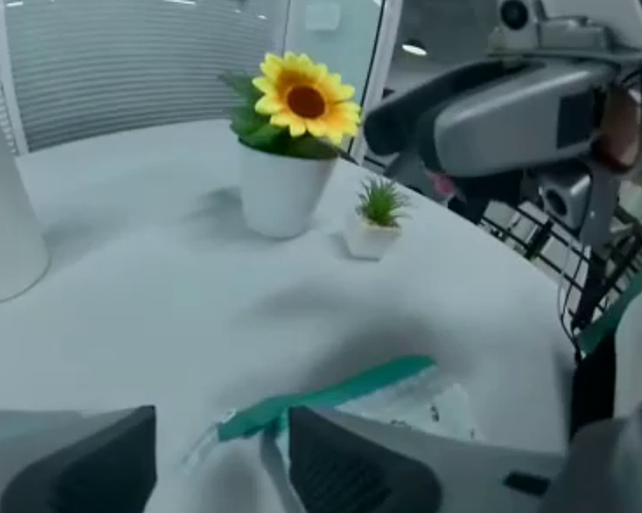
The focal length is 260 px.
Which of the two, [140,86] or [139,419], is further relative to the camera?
[140,86]

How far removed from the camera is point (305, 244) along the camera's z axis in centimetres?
30.4

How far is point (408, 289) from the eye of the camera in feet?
0.951

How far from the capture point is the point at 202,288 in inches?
8.22

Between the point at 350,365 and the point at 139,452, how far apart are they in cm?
16.0

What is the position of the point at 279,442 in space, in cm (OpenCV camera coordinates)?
(-1.7, 10.4, 12.9)

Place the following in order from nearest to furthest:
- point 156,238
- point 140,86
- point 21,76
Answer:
point 156,238 → point 21,76 → point 140,86

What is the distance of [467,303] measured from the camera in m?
0.302

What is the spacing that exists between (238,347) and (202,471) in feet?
0.288

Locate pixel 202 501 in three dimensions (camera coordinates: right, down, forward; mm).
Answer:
(-50, 126, 93)

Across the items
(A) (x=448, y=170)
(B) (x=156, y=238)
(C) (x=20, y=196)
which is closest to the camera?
(A) (x=448, y=170)

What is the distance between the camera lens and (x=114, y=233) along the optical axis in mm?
228

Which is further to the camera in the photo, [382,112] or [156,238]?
[156,238]

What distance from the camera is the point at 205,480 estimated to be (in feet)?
0.335

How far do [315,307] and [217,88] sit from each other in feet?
3.569

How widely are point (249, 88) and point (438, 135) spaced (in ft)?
0.574

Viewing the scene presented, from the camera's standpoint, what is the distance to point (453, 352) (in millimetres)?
237

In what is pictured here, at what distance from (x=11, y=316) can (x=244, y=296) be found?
20.6 cm

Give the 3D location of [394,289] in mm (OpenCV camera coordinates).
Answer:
(76, 33, 283)

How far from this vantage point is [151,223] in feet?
0.850

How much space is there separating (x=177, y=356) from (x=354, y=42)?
230.6cm

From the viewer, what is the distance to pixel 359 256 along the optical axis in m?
0.309

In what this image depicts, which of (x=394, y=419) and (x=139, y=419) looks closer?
(x=139, y=419)
